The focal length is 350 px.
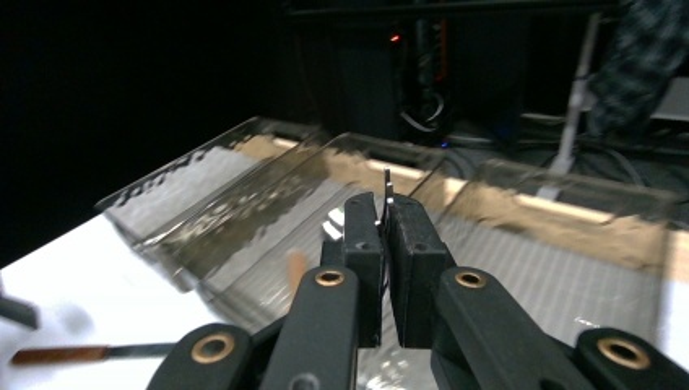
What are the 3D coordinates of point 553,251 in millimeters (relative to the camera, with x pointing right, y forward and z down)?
(209, 348, 54)

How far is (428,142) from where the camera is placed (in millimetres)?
1739

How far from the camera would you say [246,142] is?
0.578 metres

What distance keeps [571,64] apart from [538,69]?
0.133 meters

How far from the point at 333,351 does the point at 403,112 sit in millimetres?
1601

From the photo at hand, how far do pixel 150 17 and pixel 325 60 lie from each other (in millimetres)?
690

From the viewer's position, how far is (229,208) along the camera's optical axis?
401 millimetres

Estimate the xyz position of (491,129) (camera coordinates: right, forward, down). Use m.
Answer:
(0.686, 1.627, -0.312)

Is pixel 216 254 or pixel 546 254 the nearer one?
pixel 546 254

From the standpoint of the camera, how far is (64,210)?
0.721m

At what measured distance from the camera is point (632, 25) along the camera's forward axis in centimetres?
73.6

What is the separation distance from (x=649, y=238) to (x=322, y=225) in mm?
309

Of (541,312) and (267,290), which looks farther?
(267,290)

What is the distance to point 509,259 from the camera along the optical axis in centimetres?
35.0

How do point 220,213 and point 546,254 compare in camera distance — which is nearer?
point 546,254

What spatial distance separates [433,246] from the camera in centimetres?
7.6

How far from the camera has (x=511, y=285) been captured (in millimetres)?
325

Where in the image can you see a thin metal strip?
(389, 190)
